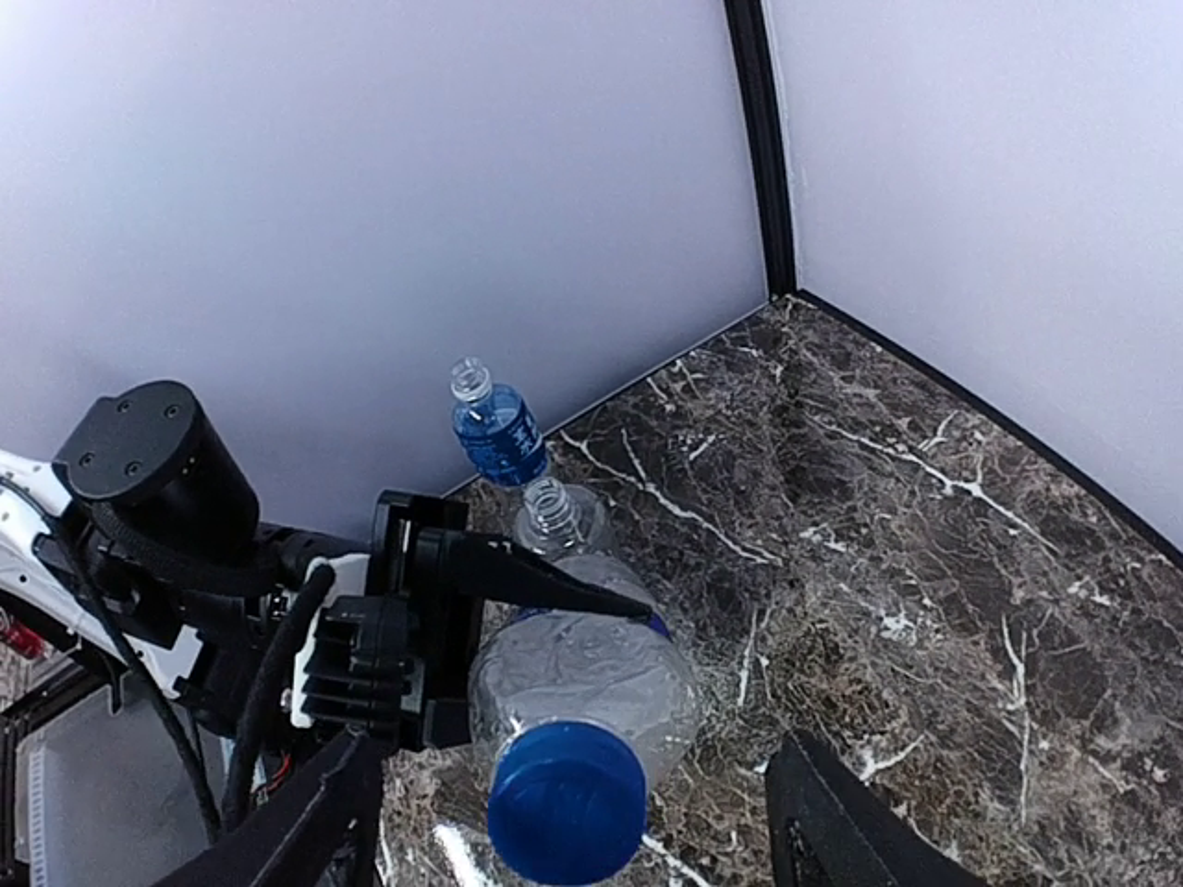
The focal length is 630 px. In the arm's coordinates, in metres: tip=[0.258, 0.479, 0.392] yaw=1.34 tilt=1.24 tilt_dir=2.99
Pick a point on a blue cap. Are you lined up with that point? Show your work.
Blue cap: at (568, 793)
Going straight down, the gripper lands at: (595, 785)
Error right in the picture: about -0.005 m
Error up in the picture: about -0.001 m
Picture right, in the arm's axes = (cos(yaw), sin(yaw)) = (cos(1.34), sin(1.34)) = (0.229, 0.973)
Picture up, in the arm's axes = (-sin(yaw), cos(yaw)) = (-0.973, 0.229)
Move = error right * picture right + error up * picture up = -0.005 * (0.229, 0.973) + (-0.001) * (-0.973, 0.229) = (0.000, -0.005) m
Goal = tip + move = (0.258, 0.479) + (0.000, -0.005) = (0.258, 0.474) m
Distance to move = sqrt(0.000^2 + (-0.005)^2) = 0.005 m
Lined up (within 0.02 m)? 0.005 < 0.02, so yes
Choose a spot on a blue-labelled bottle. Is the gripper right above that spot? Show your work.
Blue-labelled bottle: at (494, 425)
Going straight down, the gripper lands at: (595, 785)
Error right in the picture: about -0.121 m
Error up in the picture: about 0.334 m
Picture right, in the arm's axes = (cos(yaw), sin(yaw)) = (cos(1.34), sin(1.34)) = (0.229, 0.973)
Picture up, in the arm's axes = (-sin(yaw), cos(yaw)) = (-0.973, 0.229)
Move = error right * picture right + error up * picture up = -0.121 * (0.229, 0.973) + 0.334 * (-0.973, 0.229) = (-0.353, -0.041) m
Goal = tip + move = (0.258, 0.479) + (-0.353, -0.041) = (-0.095, 0.438) m
Distance to move = sqrt((-0.353)^2 + (-0.041)^2) = 0.355 m
Lined up (within 0.02 m)? 0.355 >= 0.02, so no
